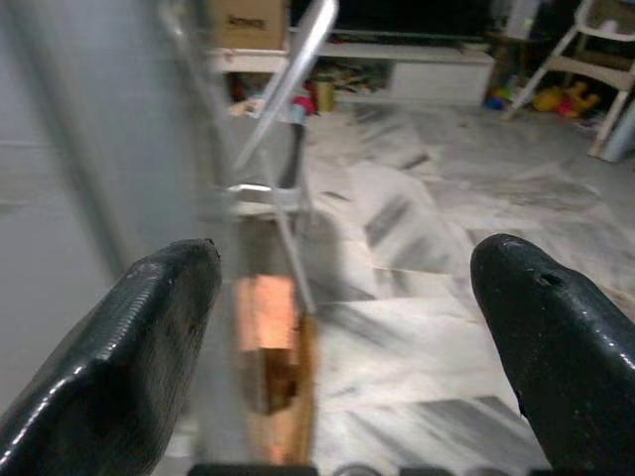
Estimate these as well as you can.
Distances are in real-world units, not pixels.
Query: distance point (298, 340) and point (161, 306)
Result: approximately 952 mm
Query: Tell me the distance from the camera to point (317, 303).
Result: approximately 1137 mm
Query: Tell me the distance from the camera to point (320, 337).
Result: approximately 1049 mm
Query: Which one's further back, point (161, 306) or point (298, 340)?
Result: point (298, 340)
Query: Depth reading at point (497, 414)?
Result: approximately 912 mm
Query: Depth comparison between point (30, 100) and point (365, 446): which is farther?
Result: point (365, 446)
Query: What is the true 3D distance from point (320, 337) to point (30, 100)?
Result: approximately 958 mm
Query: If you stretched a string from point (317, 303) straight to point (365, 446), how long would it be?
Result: approximately 397 mm
